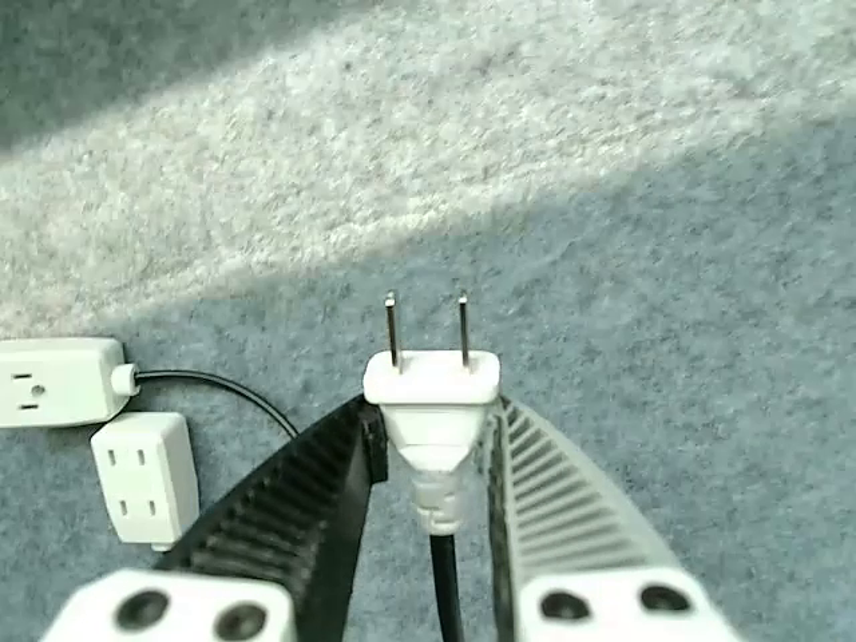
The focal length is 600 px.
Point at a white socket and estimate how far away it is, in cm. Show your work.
Location: (54, 381)
Edge pixels: (69, 337), (69, 425)
Span in the image = 425 - 337 = 88 px
Actual span: about 3.3 cm
Depth = focal length * actual span / span in the image = 600 * 3.3 / 88 = 22.5 cm
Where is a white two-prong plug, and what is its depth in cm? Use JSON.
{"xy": [431, 393], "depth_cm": 12.1}
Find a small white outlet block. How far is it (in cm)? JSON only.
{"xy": [135, 474], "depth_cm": 23.5}
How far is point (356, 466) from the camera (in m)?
0.112
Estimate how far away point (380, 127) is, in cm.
20.4
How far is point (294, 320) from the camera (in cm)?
22.8
